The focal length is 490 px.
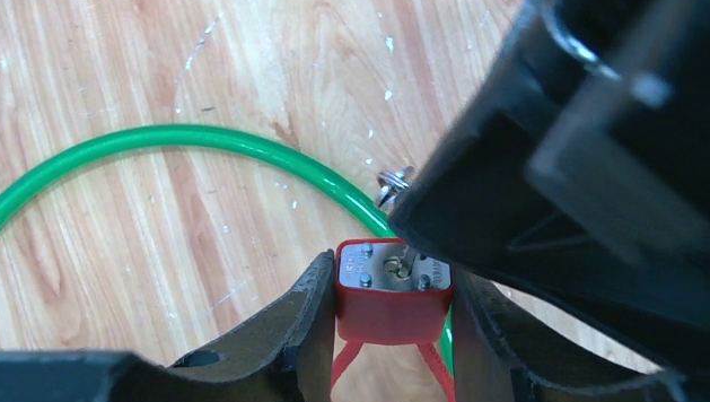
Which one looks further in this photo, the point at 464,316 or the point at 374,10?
the point at 374,10

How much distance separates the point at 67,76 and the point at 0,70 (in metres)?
0.04

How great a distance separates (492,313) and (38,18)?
310 millimetres

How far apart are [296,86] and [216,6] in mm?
63

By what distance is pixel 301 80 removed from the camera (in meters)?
0.26

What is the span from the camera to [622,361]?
0.738 ft

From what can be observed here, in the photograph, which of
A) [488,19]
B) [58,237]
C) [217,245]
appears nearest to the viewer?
[488,19]

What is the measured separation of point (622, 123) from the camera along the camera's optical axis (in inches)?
1.41

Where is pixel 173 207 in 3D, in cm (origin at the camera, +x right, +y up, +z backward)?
(-9.7, -0.3, -27.5)

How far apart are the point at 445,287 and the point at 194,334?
0.19 meters

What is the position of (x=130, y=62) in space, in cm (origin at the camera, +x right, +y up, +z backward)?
(-12.2, 7.6, -28.0)

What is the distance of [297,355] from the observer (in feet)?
0.25

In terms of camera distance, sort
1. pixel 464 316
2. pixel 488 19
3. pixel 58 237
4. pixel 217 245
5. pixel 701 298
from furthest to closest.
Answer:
pixel 58 237 > pixel 217 245 > pixel 488 19 > pixel 464 316 > pixel 701 298

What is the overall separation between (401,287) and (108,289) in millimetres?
215

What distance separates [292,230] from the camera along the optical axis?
0.855ft

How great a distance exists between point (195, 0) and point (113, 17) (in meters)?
0.05

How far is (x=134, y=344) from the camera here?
280mm

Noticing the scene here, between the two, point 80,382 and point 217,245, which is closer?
point 80,382

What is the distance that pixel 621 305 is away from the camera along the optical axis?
0.267 feet

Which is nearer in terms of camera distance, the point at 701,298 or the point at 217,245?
the point at 701,298

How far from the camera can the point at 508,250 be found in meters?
0.09

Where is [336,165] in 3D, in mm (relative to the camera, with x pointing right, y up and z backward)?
(-9, 18, -256)

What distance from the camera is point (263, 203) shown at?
264mm
